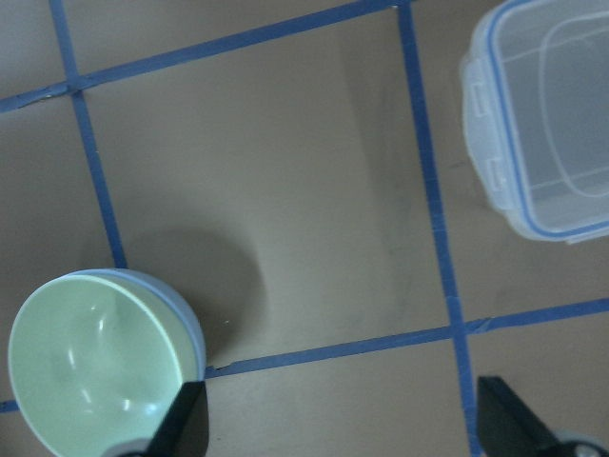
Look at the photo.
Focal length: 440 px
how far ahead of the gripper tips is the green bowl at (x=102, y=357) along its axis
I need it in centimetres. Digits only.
18.3
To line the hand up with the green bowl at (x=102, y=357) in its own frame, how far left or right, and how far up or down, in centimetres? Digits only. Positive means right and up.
(-17.4, -6.5)
